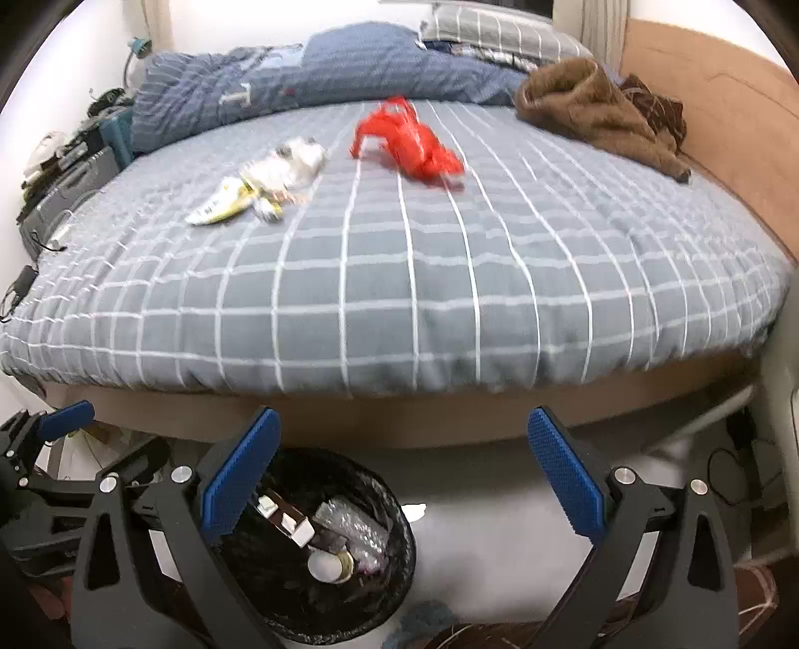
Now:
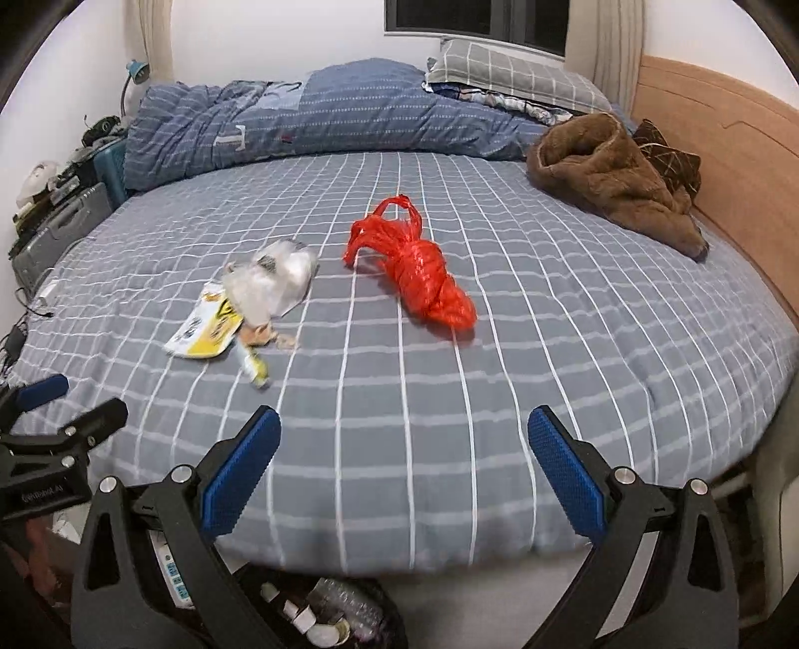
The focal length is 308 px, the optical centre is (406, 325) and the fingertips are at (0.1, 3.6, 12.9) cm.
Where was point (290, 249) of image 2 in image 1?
[304, 142]
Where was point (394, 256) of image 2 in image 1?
[393, 136]
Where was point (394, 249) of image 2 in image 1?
[393, 131]
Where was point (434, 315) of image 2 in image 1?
[429, 168]
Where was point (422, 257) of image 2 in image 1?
[416, 132]
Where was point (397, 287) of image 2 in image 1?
[396, 161]
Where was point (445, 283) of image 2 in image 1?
[437, 147]
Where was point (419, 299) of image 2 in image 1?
[415, 161]
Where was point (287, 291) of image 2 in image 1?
[301, 170]
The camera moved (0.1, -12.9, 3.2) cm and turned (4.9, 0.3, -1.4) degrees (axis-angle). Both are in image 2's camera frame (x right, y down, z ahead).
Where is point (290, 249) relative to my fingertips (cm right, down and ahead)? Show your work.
Same point in image 1: (304, 142)
Lens distortion: too large to triangulate
Depth: about 32.2 cm
Right of the camera: about -13.1 cm
Down from the camera: about -8.6 cm
From the fingertips = (right, down, depth) - fingertips = (-13.1, -8.6, 32.2) - (0.1, 3.6, 12.9) = (-13.2, -12.2, 19.3) cm
Is that point where the fingertips would close? no
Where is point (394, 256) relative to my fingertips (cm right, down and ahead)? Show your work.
Same point in image 1: (393, 136)
Lens distortion: too large to triangulate
Depth: about 29.9 cm
Right of the camera: about -1.2 cm
Down from the camera: about -6.9 cm
From the fingertips = (right, down, depth) - fingertips = (-1.2, -6.9, 29.9) - (0.1, 3.6, 12.9) = (-1.3, -10.5, 17.0) cm
Is that point where the fingertips would close? no
